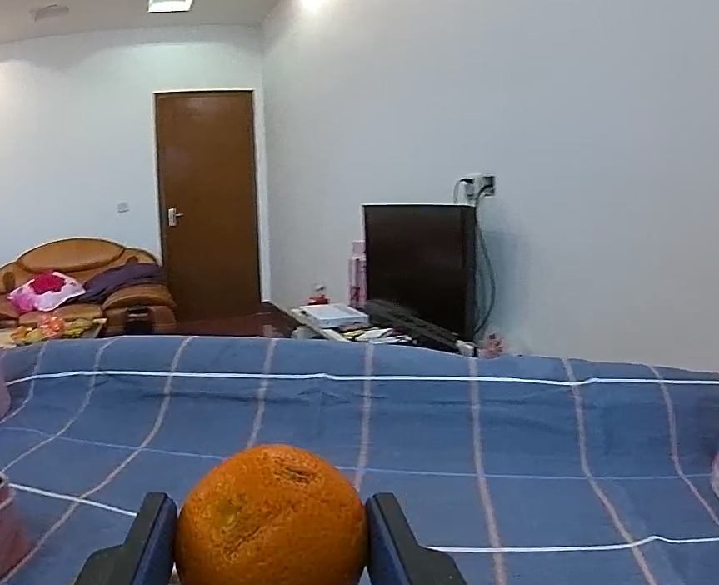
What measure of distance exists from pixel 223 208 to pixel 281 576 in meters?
4.506

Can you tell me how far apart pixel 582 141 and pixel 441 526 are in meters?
1.312

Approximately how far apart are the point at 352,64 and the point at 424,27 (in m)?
0.754

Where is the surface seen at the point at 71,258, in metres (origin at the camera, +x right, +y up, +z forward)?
(-2.161, 0.320, 3.457)

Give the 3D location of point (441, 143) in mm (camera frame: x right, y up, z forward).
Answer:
(339, 591, 1963)

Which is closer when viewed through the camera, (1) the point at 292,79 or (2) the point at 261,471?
(2) the point at 261,471

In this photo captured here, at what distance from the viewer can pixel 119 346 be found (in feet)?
1.541

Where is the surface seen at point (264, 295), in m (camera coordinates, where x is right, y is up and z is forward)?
(-0.860, -0.023, 4.614)

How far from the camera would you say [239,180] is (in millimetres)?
4402

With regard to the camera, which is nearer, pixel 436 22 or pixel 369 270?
pixel 436 22

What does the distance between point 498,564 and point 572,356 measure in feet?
4.208

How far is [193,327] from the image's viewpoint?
158.71 inches

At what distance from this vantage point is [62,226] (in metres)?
3.742

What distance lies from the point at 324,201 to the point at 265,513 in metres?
3.157

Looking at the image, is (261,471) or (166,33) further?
(166,33)

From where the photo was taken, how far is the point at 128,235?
4007mm

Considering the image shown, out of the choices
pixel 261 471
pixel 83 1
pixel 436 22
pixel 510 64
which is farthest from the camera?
pixel 83 1

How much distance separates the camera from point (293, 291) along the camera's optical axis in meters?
3.892

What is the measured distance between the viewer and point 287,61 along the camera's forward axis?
365.1 centimetres

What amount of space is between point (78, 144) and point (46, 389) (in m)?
4.091

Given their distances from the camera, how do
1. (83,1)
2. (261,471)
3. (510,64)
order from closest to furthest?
(261,471) → (510,64) → (83,1)

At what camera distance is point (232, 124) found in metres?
4.313

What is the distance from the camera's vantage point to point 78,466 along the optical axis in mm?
331
